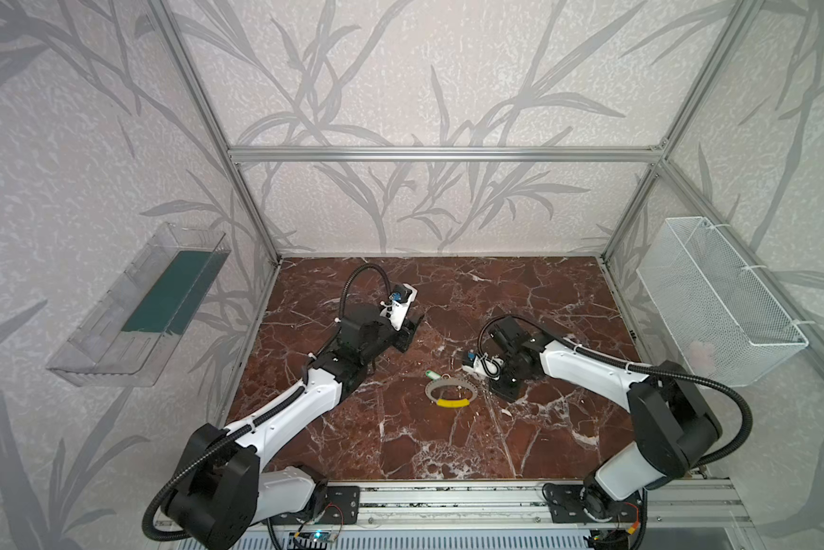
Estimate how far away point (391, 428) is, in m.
0.86
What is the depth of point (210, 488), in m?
0.43
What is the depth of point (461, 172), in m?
1.04
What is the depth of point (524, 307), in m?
1.10
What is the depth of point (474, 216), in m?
1.16
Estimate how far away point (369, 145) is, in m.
0.96
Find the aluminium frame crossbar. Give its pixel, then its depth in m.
(238, 154), 0.951 m
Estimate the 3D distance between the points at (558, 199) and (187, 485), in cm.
111.6
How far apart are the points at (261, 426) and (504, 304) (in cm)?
80.5
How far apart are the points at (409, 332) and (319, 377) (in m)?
0.21
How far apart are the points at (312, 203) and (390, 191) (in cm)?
25.5
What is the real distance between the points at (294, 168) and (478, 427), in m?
0.87
